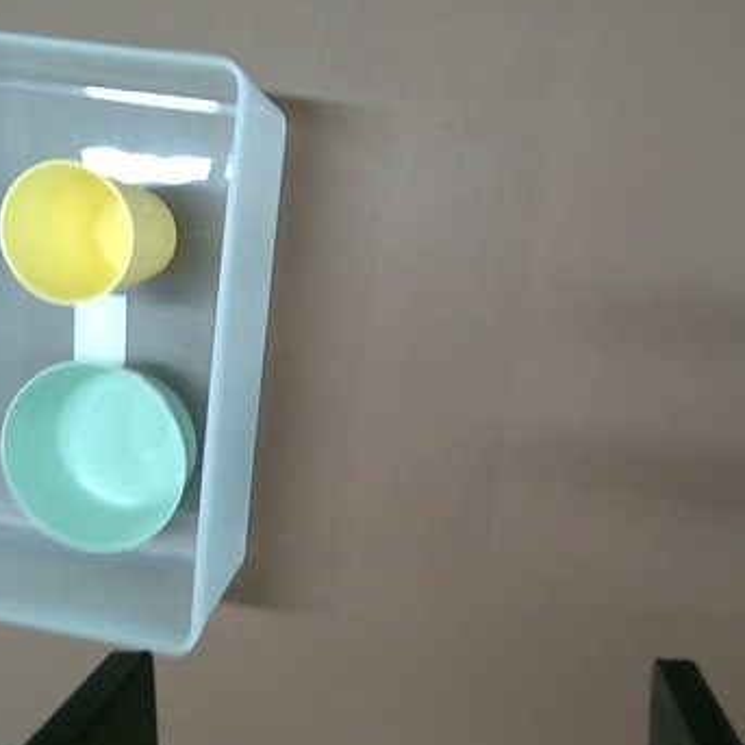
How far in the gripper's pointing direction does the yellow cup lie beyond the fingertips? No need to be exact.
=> 14 inches
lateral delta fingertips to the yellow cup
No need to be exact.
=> left 9 inches
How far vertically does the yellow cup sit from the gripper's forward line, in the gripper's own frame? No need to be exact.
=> up 5 inches
